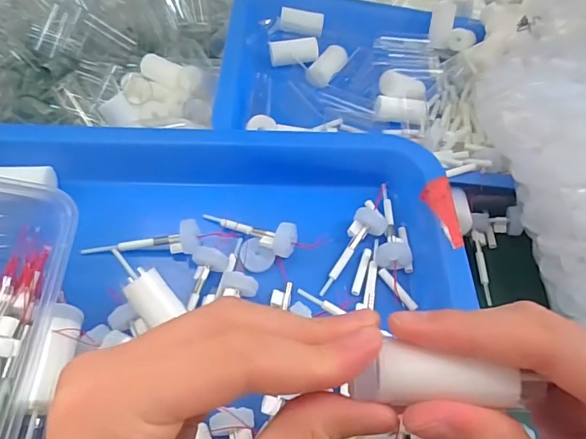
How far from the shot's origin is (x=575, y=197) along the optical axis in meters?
0.263

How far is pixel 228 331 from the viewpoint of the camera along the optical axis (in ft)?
0.424

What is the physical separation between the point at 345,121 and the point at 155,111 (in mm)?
148

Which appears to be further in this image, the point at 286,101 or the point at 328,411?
the point at 286,101

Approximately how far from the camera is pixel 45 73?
0.445 m

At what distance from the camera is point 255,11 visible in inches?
15.95

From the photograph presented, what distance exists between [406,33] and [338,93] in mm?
121

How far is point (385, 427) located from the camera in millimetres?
134

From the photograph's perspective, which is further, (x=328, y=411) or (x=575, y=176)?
(x=575, y=176)

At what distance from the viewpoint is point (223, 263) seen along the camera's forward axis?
266mm

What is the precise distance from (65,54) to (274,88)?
229 millimetres

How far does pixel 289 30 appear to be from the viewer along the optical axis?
41.9 centimetres

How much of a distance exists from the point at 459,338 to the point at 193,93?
286mm

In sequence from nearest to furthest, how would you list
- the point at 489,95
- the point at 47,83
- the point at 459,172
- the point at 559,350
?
1. the point at 559,350
2. the point at 459,172
3. the point at 489,95
4. the point at 47,83

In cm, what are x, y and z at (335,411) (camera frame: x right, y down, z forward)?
(1.2, 5.6, 13.3)

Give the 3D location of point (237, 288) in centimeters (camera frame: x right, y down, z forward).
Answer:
(-3.1, 3.9, 25.5)

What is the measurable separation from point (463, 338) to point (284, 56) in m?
0.312

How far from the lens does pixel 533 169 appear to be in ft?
0.944

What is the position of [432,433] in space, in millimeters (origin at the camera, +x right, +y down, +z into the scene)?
(39, 61, 130)

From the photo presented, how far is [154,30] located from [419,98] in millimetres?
259

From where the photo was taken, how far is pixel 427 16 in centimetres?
43.6

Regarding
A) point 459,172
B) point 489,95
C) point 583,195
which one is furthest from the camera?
point 489,95

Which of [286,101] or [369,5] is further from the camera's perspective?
[369,5]
